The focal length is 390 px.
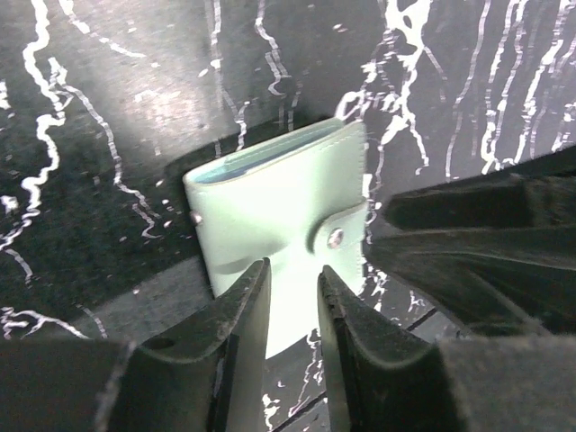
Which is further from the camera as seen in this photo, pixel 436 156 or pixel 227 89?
pixel 436 156

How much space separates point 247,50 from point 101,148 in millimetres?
58

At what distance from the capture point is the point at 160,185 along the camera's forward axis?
0.449ft

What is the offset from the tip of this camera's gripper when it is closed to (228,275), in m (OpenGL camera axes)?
(-0.025, -0.005, -0.008)

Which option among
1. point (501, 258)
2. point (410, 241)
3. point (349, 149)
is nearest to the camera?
point (501, 258)

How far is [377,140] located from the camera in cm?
19.8

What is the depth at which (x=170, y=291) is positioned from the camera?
15.9cm

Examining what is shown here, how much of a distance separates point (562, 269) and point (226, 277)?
116 mm

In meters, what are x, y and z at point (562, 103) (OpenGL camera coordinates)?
(0.236, 0.096, -0.326)

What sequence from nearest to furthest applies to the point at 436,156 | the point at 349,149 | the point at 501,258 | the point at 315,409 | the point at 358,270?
the point at 501,258 → the point at 349,149 → the point at 358,270 → the point at 436,156 → the point at 315,409

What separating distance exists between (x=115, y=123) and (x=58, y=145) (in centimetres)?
1.7

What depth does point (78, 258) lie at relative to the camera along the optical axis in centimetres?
13.0

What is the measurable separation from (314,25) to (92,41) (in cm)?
7.9

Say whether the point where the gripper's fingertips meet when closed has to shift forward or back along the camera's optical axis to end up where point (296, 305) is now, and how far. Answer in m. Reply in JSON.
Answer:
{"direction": "forward", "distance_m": 0.037}

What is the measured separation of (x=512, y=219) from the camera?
5.44 inches

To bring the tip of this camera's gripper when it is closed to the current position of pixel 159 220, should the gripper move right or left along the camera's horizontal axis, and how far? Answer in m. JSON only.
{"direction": "left", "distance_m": 0.048}

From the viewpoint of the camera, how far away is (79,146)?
0.12m

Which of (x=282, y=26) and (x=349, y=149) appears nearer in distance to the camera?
(x=282, y=26)

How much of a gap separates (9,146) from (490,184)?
0.15 metres

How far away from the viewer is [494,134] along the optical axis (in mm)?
273

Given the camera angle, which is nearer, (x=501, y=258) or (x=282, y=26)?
(x=501, y=258)

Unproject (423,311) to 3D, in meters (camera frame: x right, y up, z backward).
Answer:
(0.119, -0.084, -0.336)

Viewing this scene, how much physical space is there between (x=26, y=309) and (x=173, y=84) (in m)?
0.09

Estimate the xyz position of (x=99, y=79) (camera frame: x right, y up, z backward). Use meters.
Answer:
(-0.054, 0.039, -0.112)

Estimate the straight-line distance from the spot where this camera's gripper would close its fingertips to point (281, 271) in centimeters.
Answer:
2.0

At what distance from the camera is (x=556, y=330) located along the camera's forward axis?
0.12 meters

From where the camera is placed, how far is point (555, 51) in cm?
27.6
